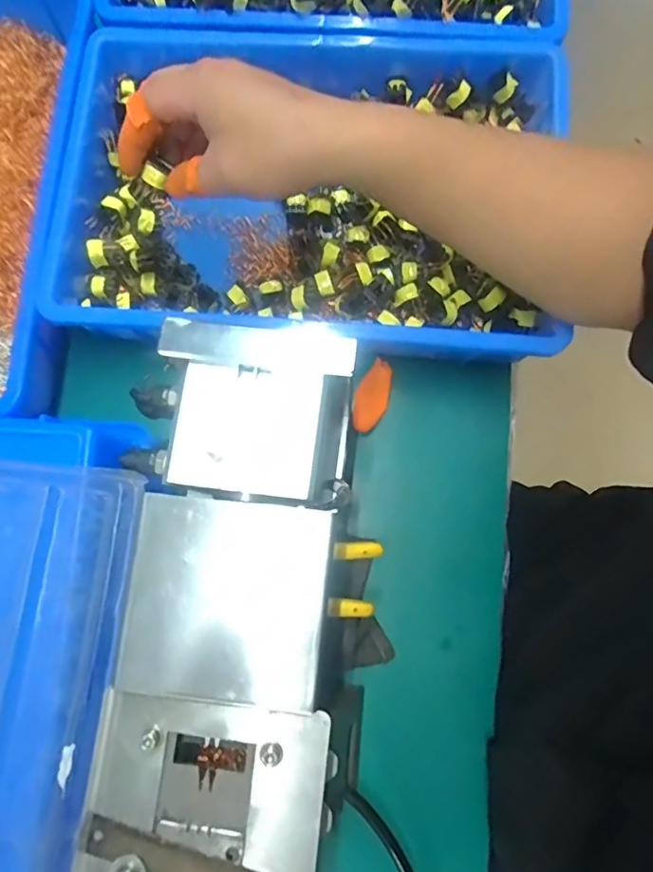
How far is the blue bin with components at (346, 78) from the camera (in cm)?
41.0
